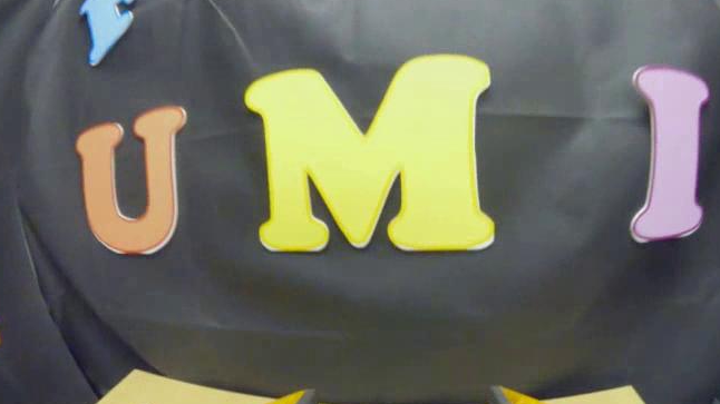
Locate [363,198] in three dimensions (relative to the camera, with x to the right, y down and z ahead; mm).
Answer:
(5, -6, 516)

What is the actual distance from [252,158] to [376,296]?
0.309 metres

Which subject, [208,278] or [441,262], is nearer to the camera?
[441,262]

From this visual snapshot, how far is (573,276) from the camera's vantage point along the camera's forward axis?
0.461 metres

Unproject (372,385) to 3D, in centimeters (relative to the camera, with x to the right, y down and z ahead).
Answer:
(1.6, 36.6, 56.1)

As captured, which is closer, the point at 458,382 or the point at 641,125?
the point at 641,125

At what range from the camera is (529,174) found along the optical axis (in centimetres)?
46.3

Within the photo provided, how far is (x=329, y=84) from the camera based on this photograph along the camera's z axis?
0.513 m

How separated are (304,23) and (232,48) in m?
0.131

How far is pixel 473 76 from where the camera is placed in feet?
1.545

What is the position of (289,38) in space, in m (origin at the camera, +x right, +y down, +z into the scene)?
(-0.119, -0.301, 0.519)

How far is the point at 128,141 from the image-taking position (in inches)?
23.10

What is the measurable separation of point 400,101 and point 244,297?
43.4 centimetres

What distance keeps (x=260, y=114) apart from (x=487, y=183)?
1.183 ft

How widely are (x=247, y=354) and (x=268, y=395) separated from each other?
0.119 meters

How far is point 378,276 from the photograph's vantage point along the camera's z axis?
0.522m

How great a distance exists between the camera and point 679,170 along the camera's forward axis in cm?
39.3

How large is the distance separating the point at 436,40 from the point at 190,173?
0.460 m

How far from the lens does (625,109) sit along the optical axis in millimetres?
416

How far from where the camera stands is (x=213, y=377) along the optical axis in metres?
0.618

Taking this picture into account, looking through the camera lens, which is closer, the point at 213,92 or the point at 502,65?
the point at 502,65
